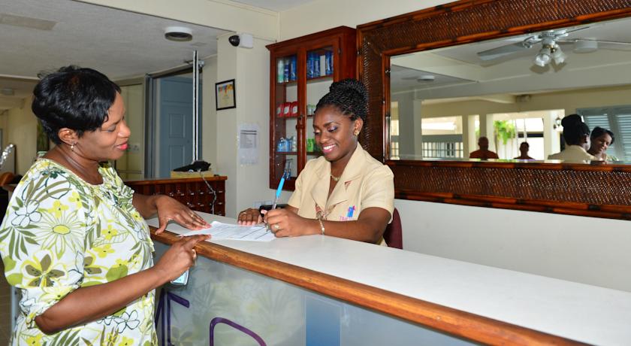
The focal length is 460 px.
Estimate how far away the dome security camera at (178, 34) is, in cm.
435.0
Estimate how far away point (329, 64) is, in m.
3.984
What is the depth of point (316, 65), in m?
4.094
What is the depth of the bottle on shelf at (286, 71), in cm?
440.2
